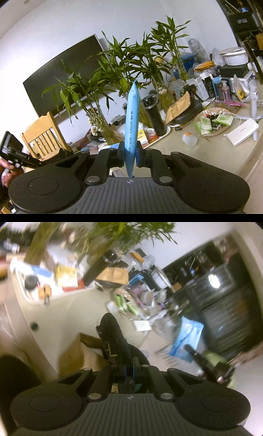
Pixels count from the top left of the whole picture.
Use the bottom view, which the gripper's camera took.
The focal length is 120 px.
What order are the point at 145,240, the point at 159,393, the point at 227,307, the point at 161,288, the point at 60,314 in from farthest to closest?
the point at 227,307, the point at 145,240, the point at 161,288, the point at 60,314, the point at 159,393

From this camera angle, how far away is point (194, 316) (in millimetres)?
2092

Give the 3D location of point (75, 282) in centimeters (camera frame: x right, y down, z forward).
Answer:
(-24.4, -22.0, 47.0)

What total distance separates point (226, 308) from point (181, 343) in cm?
239.2

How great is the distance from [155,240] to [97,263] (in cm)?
126.7

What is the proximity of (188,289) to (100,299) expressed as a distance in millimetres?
1973

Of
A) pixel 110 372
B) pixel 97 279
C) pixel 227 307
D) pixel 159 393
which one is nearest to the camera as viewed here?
pixel 159 393

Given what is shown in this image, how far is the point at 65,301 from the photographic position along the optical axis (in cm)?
43.8

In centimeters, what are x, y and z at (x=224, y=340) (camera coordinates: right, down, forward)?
(209.7, 17.8, 206.8)

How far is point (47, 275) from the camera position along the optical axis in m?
0.350

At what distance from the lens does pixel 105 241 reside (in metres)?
0.585

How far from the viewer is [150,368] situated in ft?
0.317

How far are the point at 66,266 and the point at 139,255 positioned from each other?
0.817 m

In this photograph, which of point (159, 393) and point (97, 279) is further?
point (97, 279)

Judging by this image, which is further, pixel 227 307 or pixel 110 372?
pixel 227 307

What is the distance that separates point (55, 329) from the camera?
0.364m

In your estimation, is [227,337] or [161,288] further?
[227,337]

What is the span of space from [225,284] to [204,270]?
1032mm

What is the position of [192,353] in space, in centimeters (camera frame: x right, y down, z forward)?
(18.3, 6.2, 31.6)

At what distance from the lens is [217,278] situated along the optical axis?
1728 mm

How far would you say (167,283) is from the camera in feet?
3.329

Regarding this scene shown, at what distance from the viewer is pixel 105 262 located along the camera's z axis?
47.8 centimetres

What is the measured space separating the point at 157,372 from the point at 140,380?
1.8 centimetres
